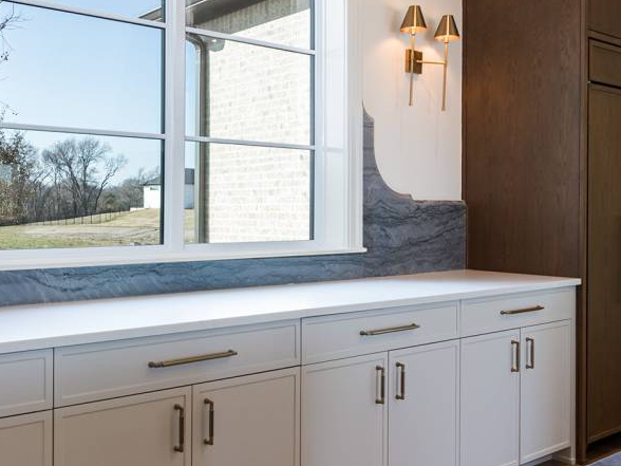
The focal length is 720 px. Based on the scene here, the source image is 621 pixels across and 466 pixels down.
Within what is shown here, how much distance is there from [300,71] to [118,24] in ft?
3.23

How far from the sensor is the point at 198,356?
2014 millimetres

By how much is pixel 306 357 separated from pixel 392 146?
1527 millimetres

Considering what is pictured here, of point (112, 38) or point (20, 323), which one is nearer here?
point (20, 323)

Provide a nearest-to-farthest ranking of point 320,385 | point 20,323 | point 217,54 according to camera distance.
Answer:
point 20,323, point 320,385, point 217,54

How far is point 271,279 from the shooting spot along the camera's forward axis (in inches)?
119

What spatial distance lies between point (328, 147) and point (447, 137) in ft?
2.56

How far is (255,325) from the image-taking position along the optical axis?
2.17 metres

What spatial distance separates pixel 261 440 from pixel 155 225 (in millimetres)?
961

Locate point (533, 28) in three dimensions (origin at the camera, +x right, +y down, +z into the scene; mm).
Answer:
(1040, -977, 3631)

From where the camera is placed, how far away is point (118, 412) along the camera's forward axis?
184cm

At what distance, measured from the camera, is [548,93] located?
3577 millimetres

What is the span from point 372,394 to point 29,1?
1.80m

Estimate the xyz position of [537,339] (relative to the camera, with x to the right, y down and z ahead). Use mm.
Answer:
(957, 463, 3294)

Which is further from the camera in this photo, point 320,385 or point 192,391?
point 320,385

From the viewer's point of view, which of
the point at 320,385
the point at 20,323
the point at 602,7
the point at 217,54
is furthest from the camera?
the point at 602,7

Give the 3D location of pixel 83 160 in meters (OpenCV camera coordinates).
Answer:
(-0.82, -0.26, 2.50)

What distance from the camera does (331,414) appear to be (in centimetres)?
241

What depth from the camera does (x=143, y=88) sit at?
2681mm

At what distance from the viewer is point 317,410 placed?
237cm

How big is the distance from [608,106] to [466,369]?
5.01ft

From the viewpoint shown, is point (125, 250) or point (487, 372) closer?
point (125, 250)

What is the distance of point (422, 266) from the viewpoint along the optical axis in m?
3.71
